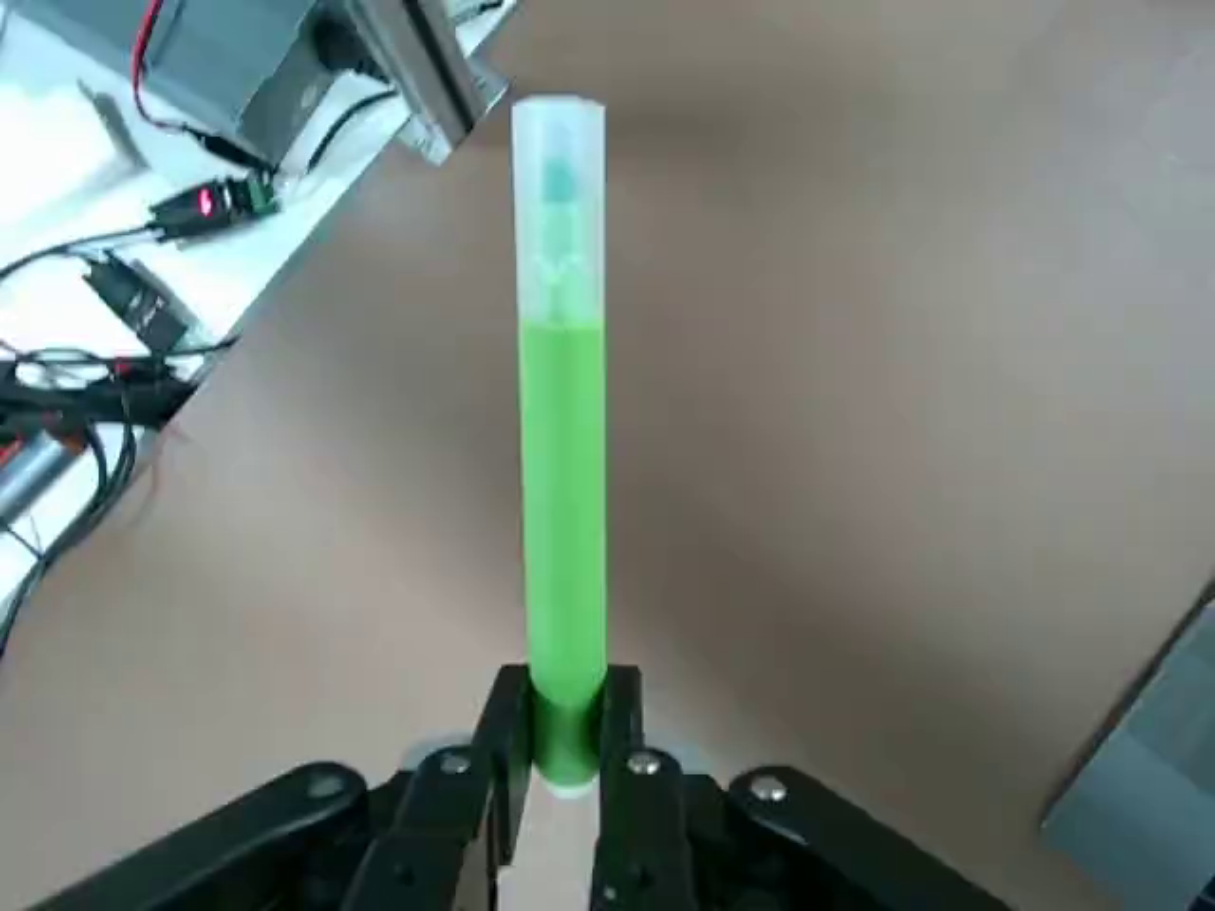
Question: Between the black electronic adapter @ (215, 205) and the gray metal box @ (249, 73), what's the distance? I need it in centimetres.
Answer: 9.4 cm

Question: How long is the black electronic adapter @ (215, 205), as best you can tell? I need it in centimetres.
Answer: 8.9 cm

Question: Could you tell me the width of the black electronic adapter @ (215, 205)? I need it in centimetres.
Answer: 3.3 cm

